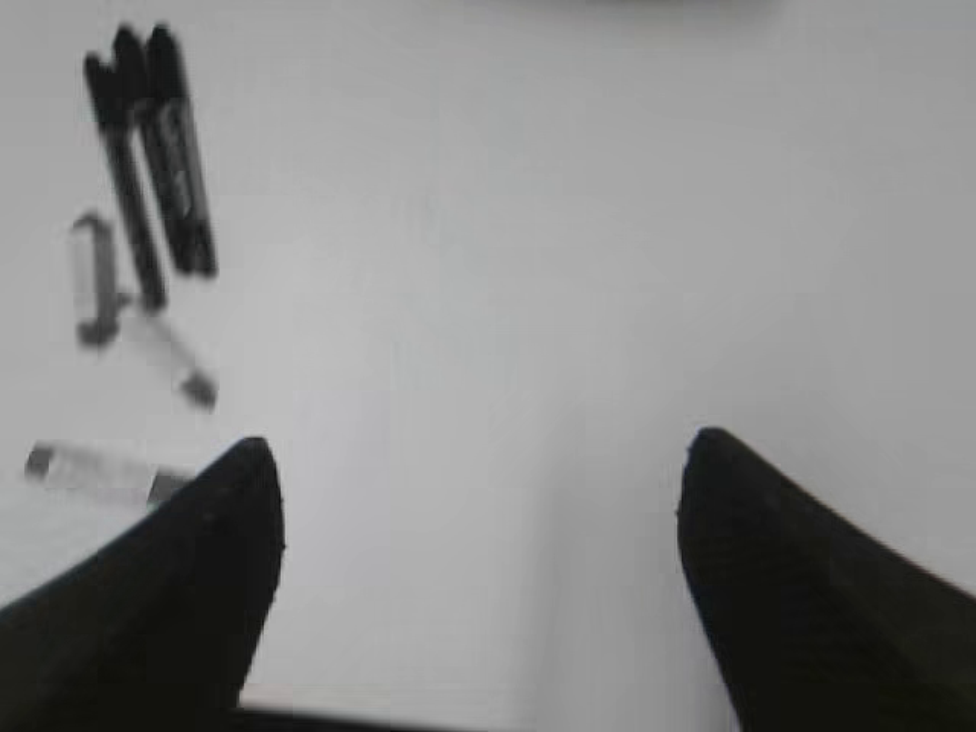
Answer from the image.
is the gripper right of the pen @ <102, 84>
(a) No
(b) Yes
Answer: b
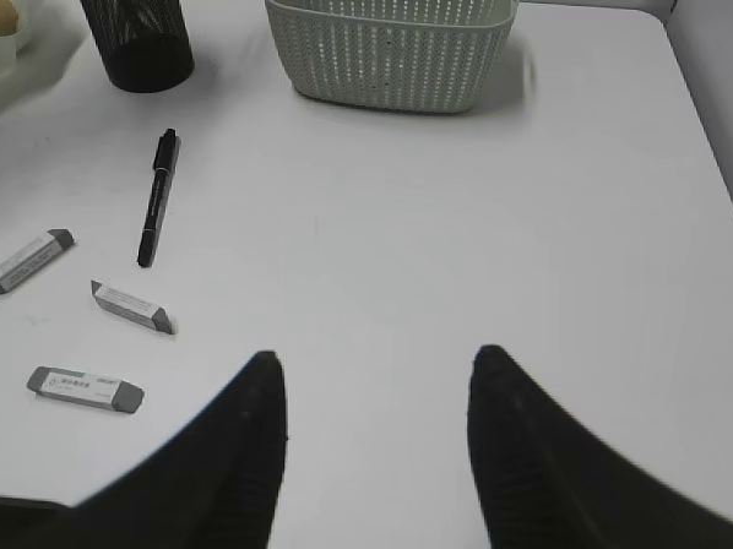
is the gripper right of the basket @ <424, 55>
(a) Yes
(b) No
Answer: b
